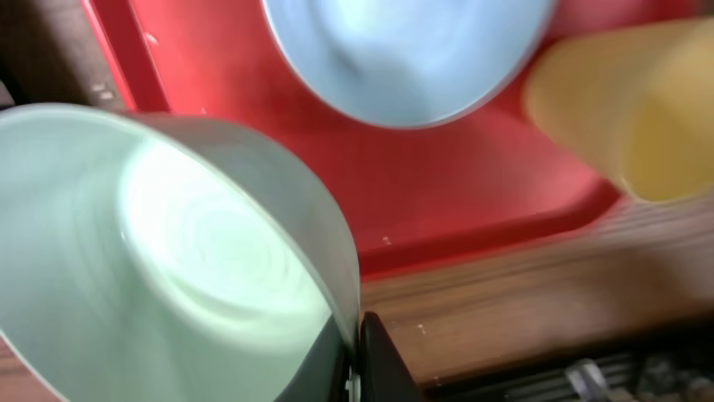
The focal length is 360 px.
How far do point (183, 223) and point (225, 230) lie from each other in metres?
0.017

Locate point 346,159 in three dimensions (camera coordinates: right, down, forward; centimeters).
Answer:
(-0.7, -2.6, 22.1)

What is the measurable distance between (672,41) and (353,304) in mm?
152

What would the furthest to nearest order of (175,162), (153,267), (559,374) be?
(559,374) > (153,267) > (175,162)

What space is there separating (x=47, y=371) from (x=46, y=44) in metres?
0.151

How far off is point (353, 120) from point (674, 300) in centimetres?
34.3

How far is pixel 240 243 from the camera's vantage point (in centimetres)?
13.4

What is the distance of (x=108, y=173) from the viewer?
0.121 m

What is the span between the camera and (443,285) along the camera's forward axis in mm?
280

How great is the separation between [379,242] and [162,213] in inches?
5.94

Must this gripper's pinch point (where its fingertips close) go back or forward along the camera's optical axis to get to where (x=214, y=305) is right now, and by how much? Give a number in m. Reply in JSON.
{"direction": "forward", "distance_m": 0.051}

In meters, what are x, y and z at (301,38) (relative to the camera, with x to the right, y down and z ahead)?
(-0.027, -0.079, 0.173)

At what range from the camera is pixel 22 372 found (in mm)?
263

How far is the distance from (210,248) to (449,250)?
168 millimetres

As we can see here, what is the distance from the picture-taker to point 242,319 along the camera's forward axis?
0.144 metres

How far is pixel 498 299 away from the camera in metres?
0.293

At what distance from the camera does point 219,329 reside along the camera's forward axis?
14.5 cm

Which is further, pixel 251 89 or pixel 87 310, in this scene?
pixel 251 89

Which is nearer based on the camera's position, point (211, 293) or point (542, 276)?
point (211, 293)

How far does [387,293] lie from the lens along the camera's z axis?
27.8 centimetres

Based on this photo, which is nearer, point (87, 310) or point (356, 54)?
point (87, 310)

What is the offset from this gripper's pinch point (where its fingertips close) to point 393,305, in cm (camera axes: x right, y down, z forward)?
(2.9, 4.7, 18.8)

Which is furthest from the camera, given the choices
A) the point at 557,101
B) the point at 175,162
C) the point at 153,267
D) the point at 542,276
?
the point at 542,276

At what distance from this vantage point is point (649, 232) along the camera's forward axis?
28.4 centimetres

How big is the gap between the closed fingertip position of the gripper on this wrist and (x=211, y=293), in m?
0.077

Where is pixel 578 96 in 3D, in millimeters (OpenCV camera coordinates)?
(101, -48, 164)

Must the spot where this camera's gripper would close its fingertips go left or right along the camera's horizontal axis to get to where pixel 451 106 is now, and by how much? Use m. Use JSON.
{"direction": "right", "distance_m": 0.051}
